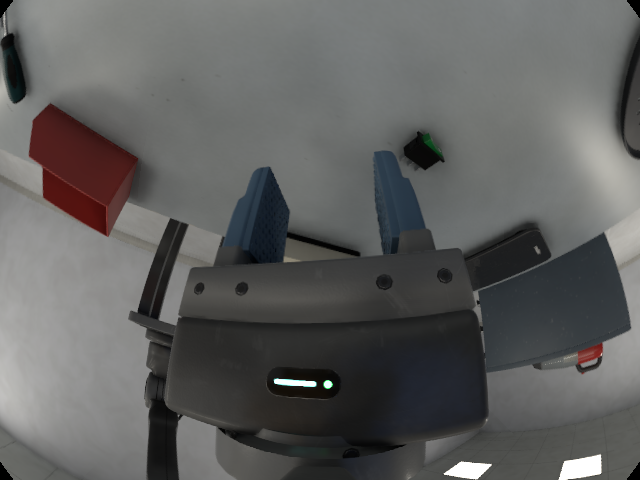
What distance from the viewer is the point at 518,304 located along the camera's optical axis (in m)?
0.49

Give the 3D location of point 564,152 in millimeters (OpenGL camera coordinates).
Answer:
(256, 92, -136)

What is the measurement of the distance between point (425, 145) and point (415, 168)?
0.04m

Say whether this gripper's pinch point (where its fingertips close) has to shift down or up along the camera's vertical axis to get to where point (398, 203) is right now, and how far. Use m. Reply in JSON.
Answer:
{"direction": "down", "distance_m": 0.017}

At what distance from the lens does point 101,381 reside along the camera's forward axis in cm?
125.7

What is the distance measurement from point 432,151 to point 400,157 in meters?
0.03

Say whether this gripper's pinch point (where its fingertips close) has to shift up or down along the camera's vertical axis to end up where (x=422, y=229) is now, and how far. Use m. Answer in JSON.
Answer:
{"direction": "down", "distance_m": 0.027}

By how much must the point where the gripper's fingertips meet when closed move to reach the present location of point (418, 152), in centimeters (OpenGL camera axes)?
(7.7, 4.1, -4.4)

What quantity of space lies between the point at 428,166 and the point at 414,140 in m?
0.03

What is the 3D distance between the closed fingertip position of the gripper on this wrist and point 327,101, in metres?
0.08

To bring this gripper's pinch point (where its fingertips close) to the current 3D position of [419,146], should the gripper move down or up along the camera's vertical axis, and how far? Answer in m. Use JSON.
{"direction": "up", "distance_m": 0.044}

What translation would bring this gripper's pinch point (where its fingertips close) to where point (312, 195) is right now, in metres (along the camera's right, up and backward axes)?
(-0.012, 0.017, -0.120)

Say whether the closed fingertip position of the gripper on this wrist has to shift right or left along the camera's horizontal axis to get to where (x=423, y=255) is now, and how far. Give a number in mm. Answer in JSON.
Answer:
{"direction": "right", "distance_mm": 27}

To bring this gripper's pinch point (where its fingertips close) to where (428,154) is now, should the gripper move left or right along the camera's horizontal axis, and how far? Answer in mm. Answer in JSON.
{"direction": "right", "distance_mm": 86}

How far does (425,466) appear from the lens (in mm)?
2439

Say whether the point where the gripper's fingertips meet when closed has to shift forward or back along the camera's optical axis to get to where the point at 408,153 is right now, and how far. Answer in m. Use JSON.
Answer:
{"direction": "forward", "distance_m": 0.047}

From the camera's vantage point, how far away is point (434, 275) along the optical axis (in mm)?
60

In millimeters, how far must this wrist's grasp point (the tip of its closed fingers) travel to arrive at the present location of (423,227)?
66

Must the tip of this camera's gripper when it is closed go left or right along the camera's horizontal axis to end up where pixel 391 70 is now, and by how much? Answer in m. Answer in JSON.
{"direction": "right", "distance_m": 0.045}

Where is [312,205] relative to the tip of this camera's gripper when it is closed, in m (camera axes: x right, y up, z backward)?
(-0.012, 0.008, -0.135)
